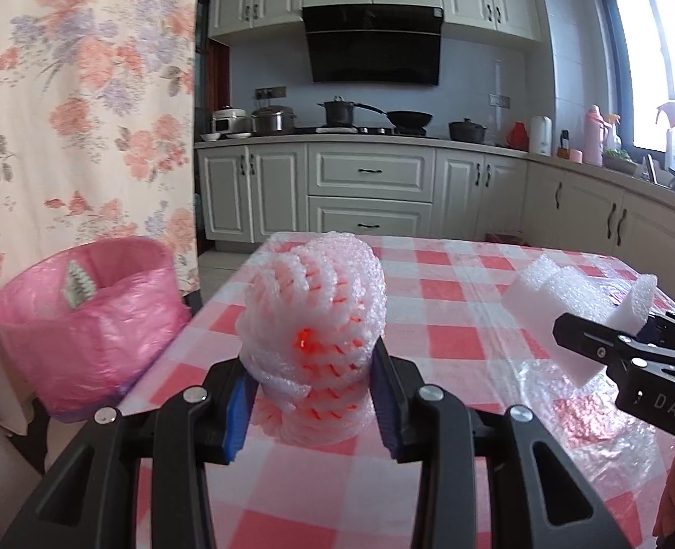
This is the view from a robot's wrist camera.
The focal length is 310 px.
Prompt: Looking at this photo, is the spot at (323, 416) farther from the camera than the spot at (84, 178)? Reply YES or NO.
Response: NO

Prompt: distance from camera to the spot at (163, 327)? Round it.
Response: 11 in

Prompt: So is the spot at (335, 479) further from the camera than 4 in, would you say? Reply YES or NO.
Response: YES

Prompt: Report the depth value at the spot at (203, 188). Round it.
Response: 74 in

Prompt: Need depth of the spot at (145, 52) from the camera. Round it.
Response: 17 in

Prompt: Distance, the spot at (323, 416) to the spot at (84, 178)? Round it.
Response: 22 in

Prompt: The spot at (356, 24) — depth? Round it.
Response: 59 in

